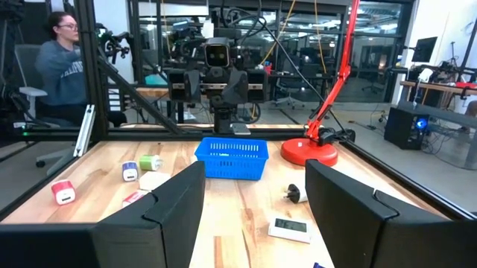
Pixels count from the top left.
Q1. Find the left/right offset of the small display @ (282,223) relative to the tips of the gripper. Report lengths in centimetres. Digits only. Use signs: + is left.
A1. -5.8

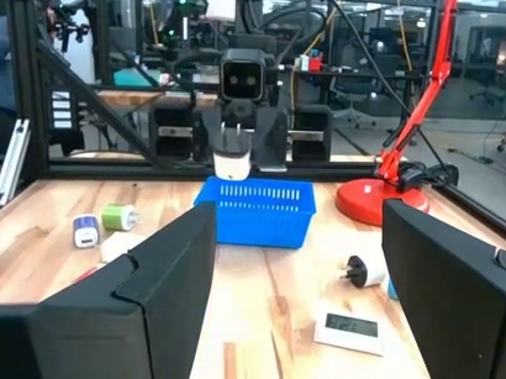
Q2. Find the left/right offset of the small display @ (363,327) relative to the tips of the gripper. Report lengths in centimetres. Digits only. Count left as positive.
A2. -7.6

